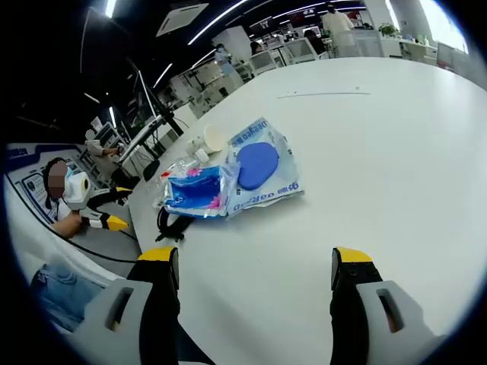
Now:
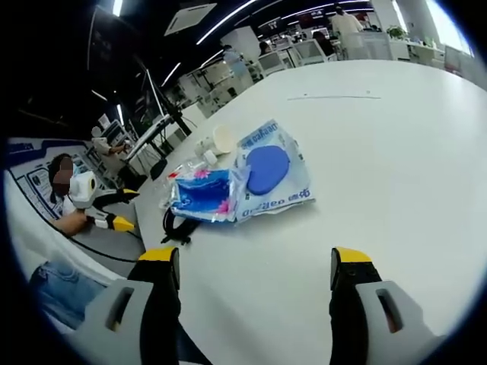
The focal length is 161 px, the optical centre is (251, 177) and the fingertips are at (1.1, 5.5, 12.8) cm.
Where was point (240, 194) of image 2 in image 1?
[231, 190]
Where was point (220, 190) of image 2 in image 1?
[211, 186]
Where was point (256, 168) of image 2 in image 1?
[246, 164]
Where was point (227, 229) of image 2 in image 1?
[219, 224]
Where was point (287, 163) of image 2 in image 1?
[276, 159]
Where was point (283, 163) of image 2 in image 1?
[272, 159]
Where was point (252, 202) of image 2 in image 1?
[243, 197]
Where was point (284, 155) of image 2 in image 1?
[274, 151]
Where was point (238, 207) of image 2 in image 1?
[229, 202]
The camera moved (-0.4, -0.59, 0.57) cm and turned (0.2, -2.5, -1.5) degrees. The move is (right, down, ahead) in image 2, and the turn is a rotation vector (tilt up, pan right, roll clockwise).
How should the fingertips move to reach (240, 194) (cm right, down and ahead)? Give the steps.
In image 1: (231, 190)
Lens distortion: small
With the camera's turn undone = (231, 190) rotated by (-0.2, 2.5, 1.5) degrees = (238, 190)
Shift in y = 190 - 194 = -4 px, too small to triangulate
Depth by eye ≈ 22.3 cm
Right of the camera = (x - centre x) × depth / focal length = (240 - 251) × 22.3 / 161 = -1.5 cm
Down from the camera = (y - centre y) × depth / focal length = (194 - 177) × 22.3 / 161 = 2.4 cm
Offset = (right, down, depth) - fingertips = (-1.5, 2.4, 22.3) - (1.1, 5.5, 12.8) = (-2.6, -3.1, 9.5) cm
Is that point where the fingertips would close? no
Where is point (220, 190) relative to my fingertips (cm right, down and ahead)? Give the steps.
In image 1: (211, 186)
Lens distortion: small
With the camera's turn undone = (211, 186) rotated by (-0.2, 2.5, 1.5) degrees = (218, 186)
Shift in y = 186 - 190 = -4 px, too small to triangulate
Depth by eye ≈ 23.3 cm
Right of the camera ≈ -4.7 cm
Down from the camera ≈ 1.9 cm
Offset = (right, down, depth) - fingertips = (-4.7, 1.9, 23.3) - (1.1, 5.5, 12.8) = (-5.8, -3.6, 10.5) cm
Is that point where the fingertips would close? no
